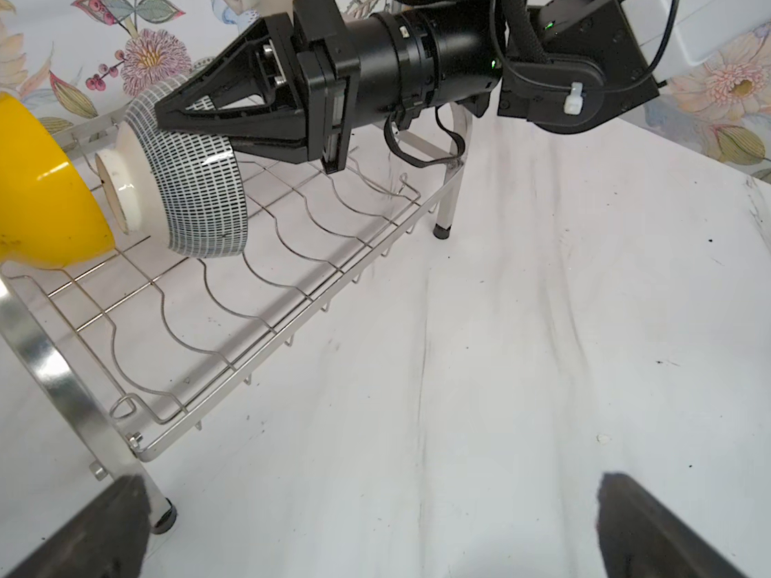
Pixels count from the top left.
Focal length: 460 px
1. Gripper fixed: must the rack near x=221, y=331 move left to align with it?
nope
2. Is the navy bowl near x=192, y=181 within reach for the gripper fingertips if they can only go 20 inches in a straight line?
yep
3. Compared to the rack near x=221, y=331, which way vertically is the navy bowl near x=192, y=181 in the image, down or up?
up
